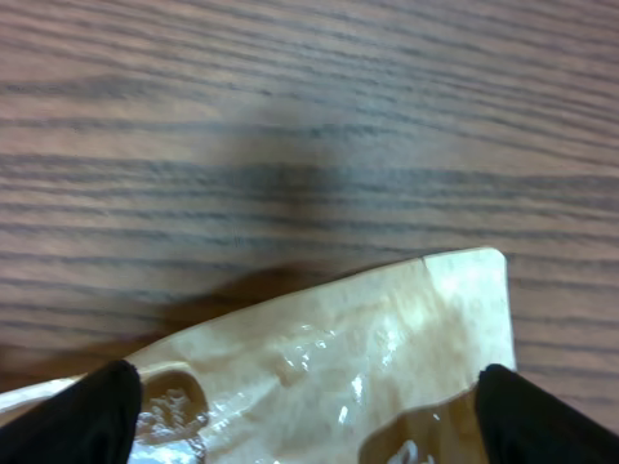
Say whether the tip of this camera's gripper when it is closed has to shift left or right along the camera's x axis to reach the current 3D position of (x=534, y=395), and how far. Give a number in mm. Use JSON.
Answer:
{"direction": "right", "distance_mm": 40}

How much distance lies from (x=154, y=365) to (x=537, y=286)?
123 mm

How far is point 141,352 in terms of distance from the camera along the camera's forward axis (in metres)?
0.123

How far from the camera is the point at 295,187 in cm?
13.1

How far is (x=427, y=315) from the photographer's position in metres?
0.129

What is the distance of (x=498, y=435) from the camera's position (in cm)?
8.0

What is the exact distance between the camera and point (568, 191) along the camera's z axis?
5.31 inches

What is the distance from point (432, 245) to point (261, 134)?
0.065 m

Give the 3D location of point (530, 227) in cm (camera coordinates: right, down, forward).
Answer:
(7.2, -0.1, 13.6)

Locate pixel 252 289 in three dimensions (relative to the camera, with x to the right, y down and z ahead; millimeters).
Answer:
(-18, 18, 134)

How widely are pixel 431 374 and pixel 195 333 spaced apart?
0.235 ft

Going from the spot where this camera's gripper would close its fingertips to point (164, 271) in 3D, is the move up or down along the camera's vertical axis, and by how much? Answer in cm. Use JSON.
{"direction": "up", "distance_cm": 2.2}

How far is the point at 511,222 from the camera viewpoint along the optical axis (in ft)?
0.443

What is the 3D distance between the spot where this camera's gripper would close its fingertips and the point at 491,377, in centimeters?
3.9

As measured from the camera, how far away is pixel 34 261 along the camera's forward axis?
0.426ft

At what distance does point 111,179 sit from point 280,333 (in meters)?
0.070

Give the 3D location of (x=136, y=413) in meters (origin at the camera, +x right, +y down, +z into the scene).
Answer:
(-0.038, 0.039, 0.090)

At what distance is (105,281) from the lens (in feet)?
0.431

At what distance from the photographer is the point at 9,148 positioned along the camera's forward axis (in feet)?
0.414

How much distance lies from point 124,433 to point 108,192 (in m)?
0.073

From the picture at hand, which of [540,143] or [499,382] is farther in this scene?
[540,143]

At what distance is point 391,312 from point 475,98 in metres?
0.072

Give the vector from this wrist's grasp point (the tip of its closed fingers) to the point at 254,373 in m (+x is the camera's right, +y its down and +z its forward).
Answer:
(-0.015, 0.005, 0.022)

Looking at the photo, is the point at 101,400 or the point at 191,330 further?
the point at 191,330

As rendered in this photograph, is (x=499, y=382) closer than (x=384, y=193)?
Yes
